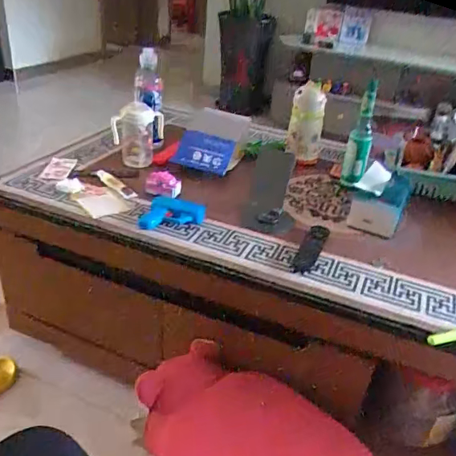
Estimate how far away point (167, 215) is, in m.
0.868
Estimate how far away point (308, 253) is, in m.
0.805
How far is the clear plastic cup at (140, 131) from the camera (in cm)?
106.0
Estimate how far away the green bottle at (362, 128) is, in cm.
102.0
